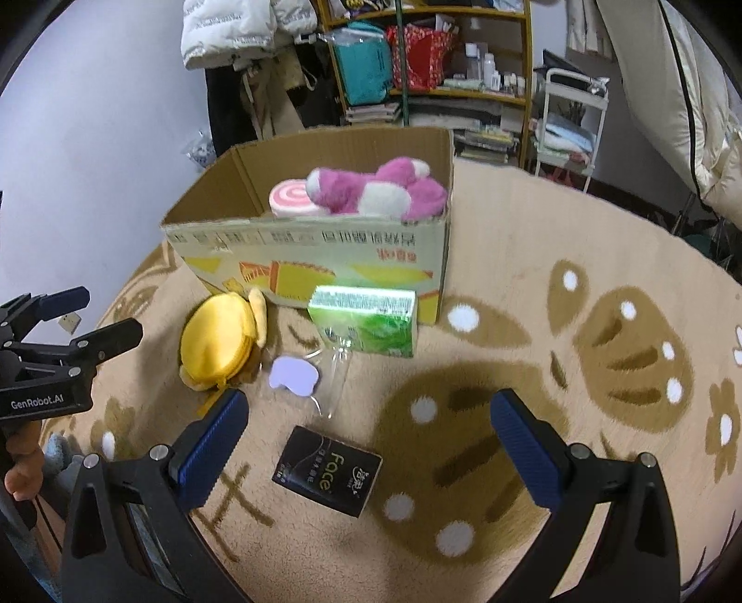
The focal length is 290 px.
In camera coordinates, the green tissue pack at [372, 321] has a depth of 19.1 centimetres.
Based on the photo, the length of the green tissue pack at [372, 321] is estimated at 7.4 centimetres.
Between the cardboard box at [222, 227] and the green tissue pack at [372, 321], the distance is 12.5 centimetres.
